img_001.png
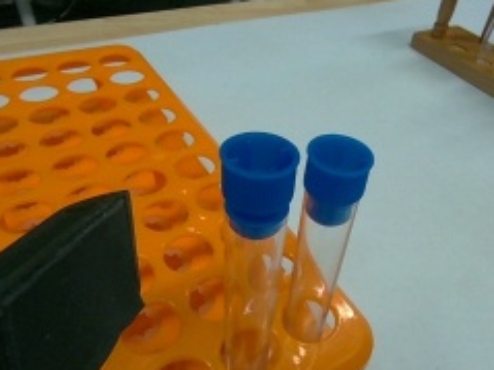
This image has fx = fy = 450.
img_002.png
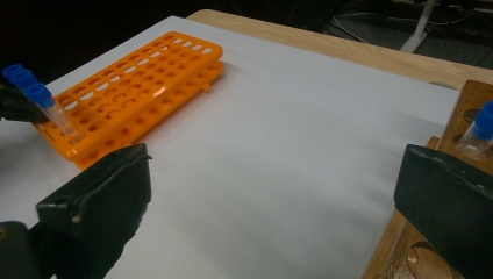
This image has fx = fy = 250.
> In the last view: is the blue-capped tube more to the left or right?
Left
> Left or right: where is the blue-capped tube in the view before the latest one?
Right
